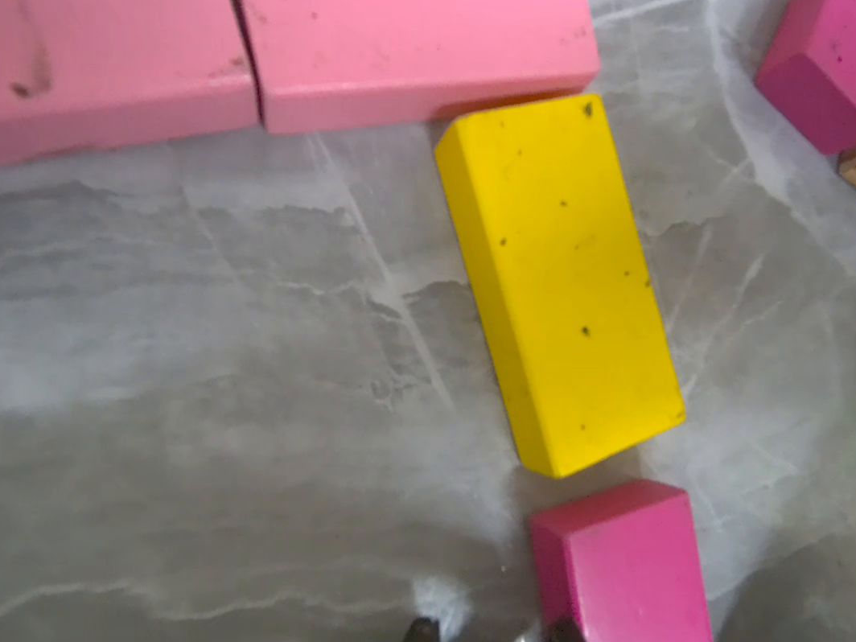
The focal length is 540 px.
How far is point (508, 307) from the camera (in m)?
0.09
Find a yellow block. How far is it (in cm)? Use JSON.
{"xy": [529, 160], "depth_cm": 9.4}
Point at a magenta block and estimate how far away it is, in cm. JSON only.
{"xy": [835, 63], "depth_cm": 12.4}
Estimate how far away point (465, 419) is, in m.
0.10
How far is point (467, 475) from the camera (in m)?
0.10
